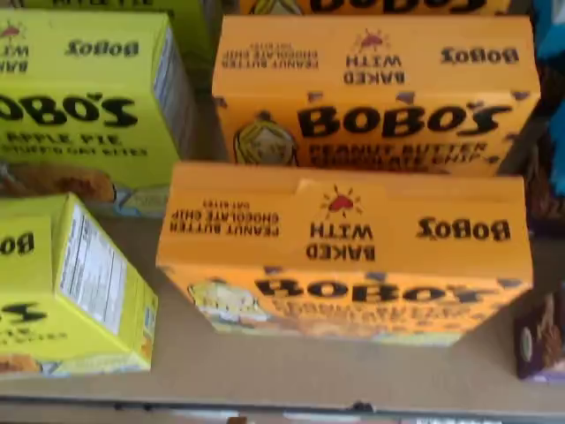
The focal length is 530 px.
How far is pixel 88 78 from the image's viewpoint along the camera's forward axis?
262 mm

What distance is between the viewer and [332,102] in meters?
0.26

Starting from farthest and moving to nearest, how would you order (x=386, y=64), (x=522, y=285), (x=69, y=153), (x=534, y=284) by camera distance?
(x=534, y=284), (x=69, y=153), (x=386, y=64), (x=522, y=285)

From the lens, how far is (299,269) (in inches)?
8.72

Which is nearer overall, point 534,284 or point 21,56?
point 21,56

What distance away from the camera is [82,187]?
1.162 ft

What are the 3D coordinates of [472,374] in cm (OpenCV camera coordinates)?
(11.8, 9.9, 34.7)

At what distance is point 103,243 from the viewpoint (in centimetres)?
27.7

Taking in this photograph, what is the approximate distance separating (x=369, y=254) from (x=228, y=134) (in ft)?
0.37

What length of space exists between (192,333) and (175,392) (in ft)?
0.13

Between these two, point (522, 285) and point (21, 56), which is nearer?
point (522, 285)

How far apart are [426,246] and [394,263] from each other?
0.02 metres

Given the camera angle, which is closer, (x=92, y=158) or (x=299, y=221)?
(x=299, y=221)

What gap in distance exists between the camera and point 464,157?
0.988ft

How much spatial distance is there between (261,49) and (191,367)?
0.21 meters

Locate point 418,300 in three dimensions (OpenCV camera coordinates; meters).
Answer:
(0.061, 0.037, 0.253)

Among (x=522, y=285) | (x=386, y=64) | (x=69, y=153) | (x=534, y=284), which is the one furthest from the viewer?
(x=534, y=284)

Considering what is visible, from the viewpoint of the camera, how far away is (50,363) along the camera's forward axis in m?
0.31

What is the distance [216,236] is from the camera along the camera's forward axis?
0.748ft

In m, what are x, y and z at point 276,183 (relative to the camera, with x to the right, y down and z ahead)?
(-0.006, -0.017, 0.236)

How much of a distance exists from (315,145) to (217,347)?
157 mm

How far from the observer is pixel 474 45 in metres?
0.26

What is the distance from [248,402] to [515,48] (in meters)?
0.26
